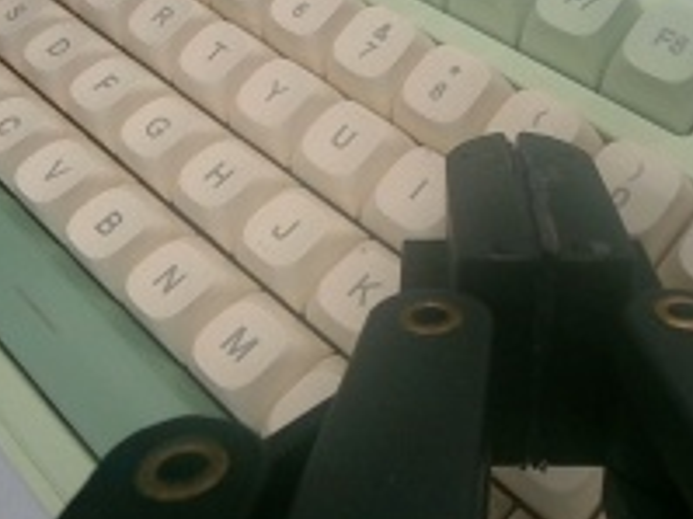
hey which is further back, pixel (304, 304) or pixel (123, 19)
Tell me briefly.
Seen from the camera, of pixel (304, 304) and pixel (123, 19) the further one is pixel (123, 19).

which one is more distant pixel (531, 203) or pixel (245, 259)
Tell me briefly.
Checking pixel (531, 203) against pixel (245, 259), the farther from the camera turns out to be pixel (245, 259).

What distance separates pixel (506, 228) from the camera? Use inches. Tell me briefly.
Pixel (506, 228) sits 3.2 inches from the camera.

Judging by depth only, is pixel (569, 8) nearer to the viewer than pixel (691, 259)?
no

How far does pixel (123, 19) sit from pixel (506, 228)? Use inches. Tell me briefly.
The distance from pixel (506, 228) to pixel (123, 19) is 4.8 inches.

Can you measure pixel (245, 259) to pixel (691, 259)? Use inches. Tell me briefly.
The direct distance between pixel (245, 259) and pixel (691, 259) works out to 2.9 inches.

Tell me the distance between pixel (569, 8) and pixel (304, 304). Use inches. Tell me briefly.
The distance separating pixel (569, 8) and pixel (304, 304) is roughly 2.8 inches.

